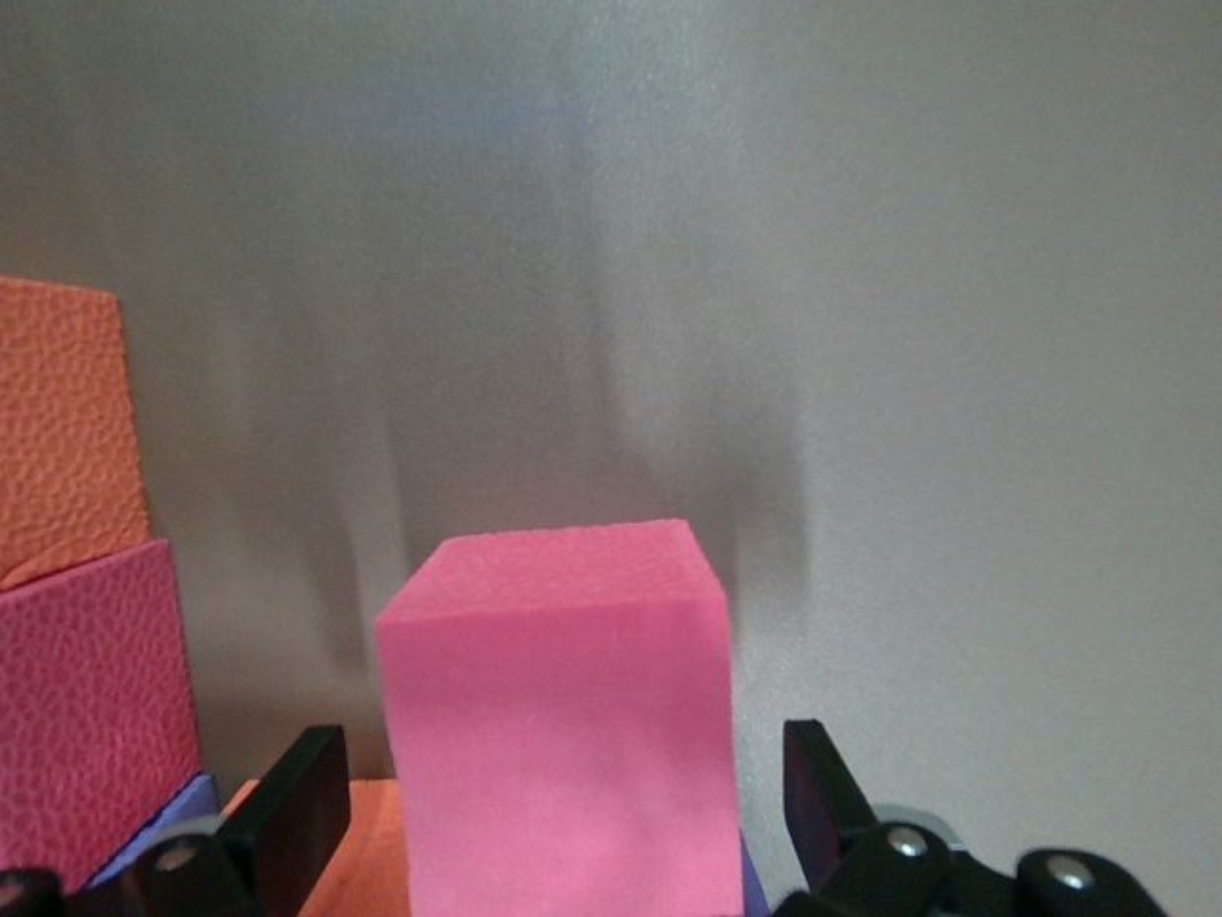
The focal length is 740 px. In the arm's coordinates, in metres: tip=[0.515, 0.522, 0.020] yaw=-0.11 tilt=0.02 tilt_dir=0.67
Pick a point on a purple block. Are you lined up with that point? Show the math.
Purple block: pixel (197, 801)
Where the gripper would land: (566, 730)
Offset right in the image ≈ -0.092 m
Offset up in the image ≈ -0.025 m
Image right, in the arm's axes = (cos(yaw), sin(yaw)) = (cos(-0.11), sin(-0.11)) = (0.994, -0.110)
Image up, in the arm's axes = (-sin(yaw), cos(yaw)) = (0.110, 0.994)
Move = offset right × image right + offset up × image up = -0.092 × (0.994, -0.110) + (-0.025) × (0.110, 0.994) = (-0.094, -0.015) m
Goal = tip + move = (0.515, 0.522) + (-0.094, -0.015) = (0.421, 0.507) m
Distance to move = √((-0.094)² + (-0.015)²) = 0.095 m
Lined up (within 0.02 m)? 0.095 ≥ 0.02, so no
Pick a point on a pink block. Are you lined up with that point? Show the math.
Pink block: pixel (558, 660)
Where the gripper would land: (566, 730)
Offset right in the image ≈ 0.001 m
Offset up in the image ≈ 0.033 m
Image right, in the arm's axes = (cos(yaw), sin(yaw)) = (cos(-0.11), sin(-0.11)) = (0.994, -0.110)
Image up, in the arm's axes = (-sin(yaw), cos(yaw)) = (0.110, 0.994)
Move = offset right × image right + offset up × image up = 0.001 × (0.994, -0.110) + 0.033 × (0.110, 0.994) = (0.005, 0.033) m
Goal = tip + move = (0.515, 0.522) + (0.005, 0.033) = (0.520, 0.555) m
Distance to move = √(0.005² + 0.033²) = 0.033 m
Lined up (within 0.02 m)? 0.033 ≥ 0.02, so no
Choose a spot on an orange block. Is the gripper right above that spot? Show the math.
Orange block: pixel (73, 511)
Where the gripper would land: (566, 730)
Offset right in the image ≈ -0.104 m
Offset up in the image ≈ 0.050 m
Image right, in the arm's axes = (cos(yaw), sin(yaw)) = (cos(-0.11), sin(-0.11)) = (0.994, -0.110)
Image up, in the arm's axes = (-sin(yaw), cos(yaw)) = (0.110, 0.994)
Move = offset right × image right + offset up × image up = -0.104 × (0.994, -0.110) + 0.050 × (0.110, 0.994) = (-0.098, 0.061) m
Goal = tip + move = (0.515, 0.522) + (-0.098, 0.061) = (0.417, 0.583) m
Distance to move = √((-0.098)² + 0.061²) = 0.115 m
Lined up (within 0.02 m)? 0.115 ≥ 0.02, so no
